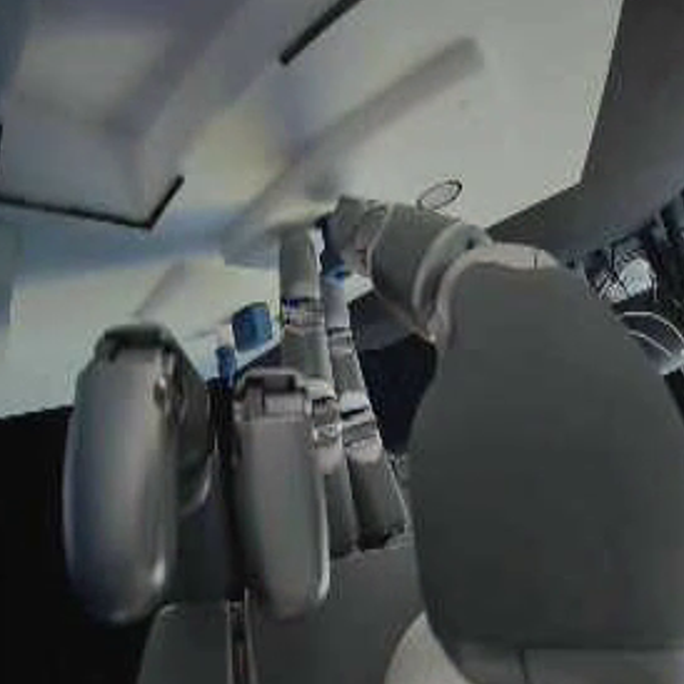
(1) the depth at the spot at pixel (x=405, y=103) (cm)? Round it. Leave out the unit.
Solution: 9
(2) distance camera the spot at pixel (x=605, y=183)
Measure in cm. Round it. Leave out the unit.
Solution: 20
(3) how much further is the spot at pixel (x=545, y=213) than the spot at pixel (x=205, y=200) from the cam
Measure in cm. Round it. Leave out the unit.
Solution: 13
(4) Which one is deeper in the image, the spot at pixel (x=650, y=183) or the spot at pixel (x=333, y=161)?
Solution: spot at pixel (x=650, y=183)
